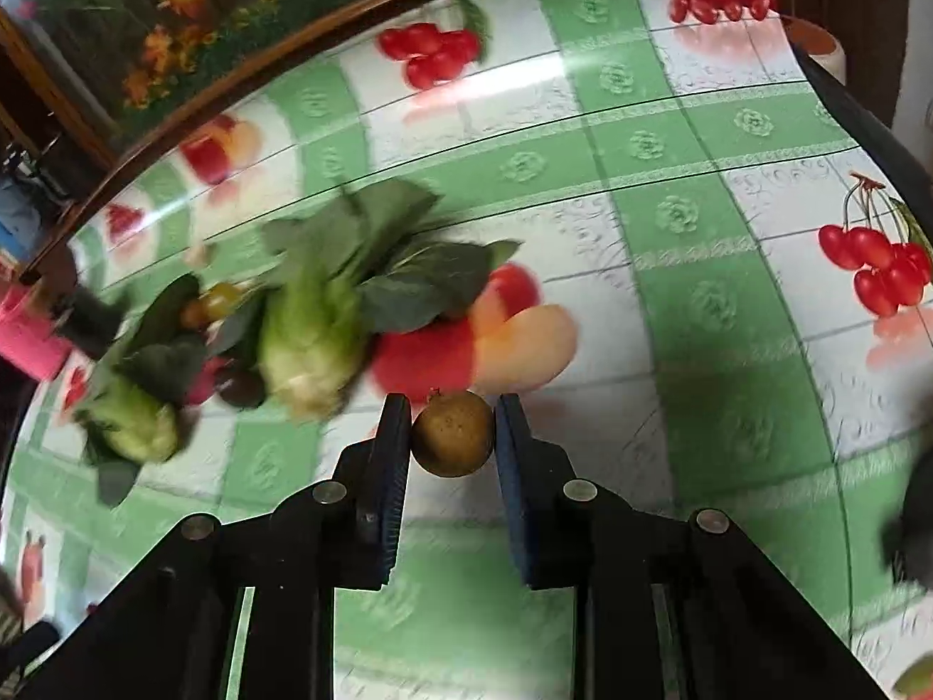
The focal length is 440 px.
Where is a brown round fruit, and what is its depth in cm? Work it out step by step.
Pixel: (454, 433)
Edges: (452, 393), (452, 478)
Apparent span = 478 - 393 = 85 px
Real span ≈ 2.3 cm
Distance from the camera = focal length × real span / apparent span = 440 × 2.3 / 85 = 11.9 cm
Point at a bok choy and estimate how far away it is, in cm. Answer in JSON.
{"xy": [326, 332], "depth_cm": 17.3}
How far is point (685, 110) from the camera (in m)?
0.203
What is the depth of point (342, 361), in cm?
17.2
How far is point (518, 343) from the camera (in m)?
0.169
